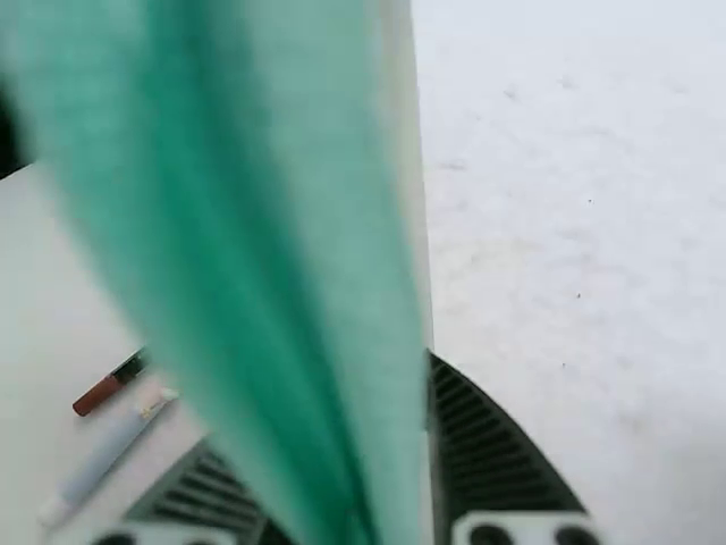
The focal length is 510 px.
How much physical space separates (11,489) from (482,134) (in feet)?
1.099

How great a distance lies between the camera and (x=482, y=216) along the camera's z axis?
0.291 meters

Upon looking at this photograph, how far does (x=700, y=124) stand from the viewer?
288mm

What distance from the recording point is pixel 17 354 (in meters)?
0.321

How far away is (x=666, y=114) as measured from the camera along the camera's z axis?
0.300 meters

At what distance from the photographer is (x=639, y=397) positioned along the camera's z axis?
211mm

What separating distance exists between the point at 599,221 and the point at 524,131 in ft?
0.283

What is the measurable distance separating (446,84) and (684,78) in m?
0.150

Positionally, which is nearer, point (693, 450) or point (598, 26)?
point (693, 450)

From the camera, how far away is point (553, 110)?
327 mm

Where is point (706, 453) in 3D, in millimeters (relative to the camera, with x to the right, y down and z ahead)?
(129, 68, 193)

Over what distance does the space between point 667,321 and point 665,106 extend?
149mm

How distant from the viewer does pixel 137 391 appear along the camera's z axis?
0.279 m

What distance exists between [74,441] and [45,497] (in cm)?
2.9

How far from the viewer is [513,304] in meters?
0.253

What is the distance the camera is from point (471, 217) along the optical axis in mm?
293

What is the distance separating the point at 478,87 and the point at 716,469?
0.889ft

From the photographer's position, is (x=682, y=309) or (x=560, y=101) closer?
(x=682, y=309)

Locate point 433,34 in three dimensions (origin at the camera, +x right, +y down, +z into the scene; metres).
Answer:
(0.056, -0.193, 0.417)

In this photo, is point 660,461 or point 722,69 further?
point 722,69

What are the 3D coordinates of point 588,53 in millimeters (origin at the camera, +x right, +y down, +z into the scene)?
(153, -149, 351)
